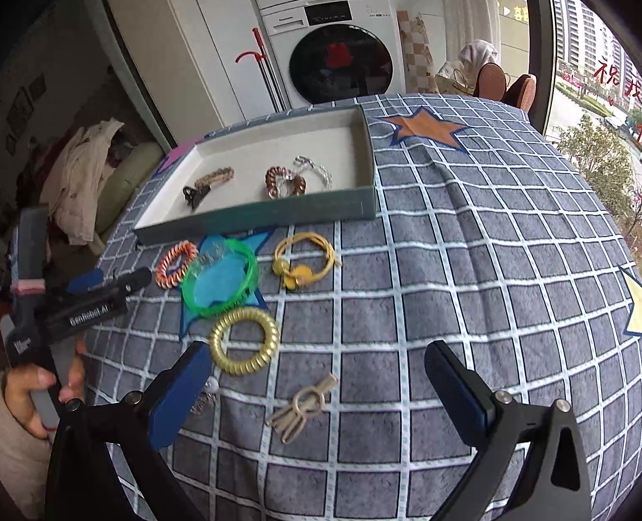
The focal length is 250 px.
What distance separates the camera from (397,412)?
0.410ft

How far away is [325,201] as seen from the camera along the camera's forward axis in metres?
0.21

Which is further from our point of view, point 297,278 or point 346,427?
point 297,278

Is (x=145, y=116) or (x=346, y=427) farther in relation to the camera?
(x=145, y=116)

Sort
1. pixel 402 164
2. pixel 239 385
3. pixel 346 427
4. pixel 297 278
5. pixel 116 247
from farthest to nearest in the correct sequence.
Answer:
pixel 116 247, pixel 402 164, pixel 297 278, pixel 239 385, pixel 346 427

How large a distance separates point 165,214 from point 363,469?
37.2cm

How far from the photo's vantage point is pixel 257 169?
1.022 ft

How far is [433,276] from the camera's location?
0.562 ft

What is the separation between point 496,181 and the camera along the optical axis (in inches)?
8.65

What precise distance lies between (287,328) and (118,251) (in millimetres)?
327

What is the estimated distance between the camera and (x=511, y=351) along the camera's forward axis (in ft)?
0.41

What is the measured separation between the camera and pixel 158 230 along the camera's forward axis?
0.25 meters

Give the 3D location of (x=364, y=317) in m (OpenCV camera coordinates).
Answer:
(0.029, 0.039, 0.168)

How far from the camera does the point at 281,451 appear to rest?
0.12 metres

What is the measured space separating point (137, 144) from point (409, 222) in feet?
4.45

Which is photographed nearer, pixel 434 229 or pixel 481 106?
pixel 434 229

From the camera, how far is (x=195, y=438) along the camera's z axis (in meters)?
0.13

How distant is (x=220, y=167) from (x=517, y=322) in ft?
1.32

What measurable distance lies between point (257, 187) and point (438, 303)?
232mm

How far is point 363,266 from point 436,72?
1.39m

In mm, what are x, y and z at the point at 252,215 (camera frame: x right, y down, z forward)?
(-62, -42, 224)

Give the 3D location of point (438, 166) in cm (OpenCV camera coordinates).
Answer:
(12.8, -10.4, 24.2)

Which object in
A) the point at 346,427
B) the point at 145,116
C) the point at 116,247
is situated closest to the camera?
the point at 346,427
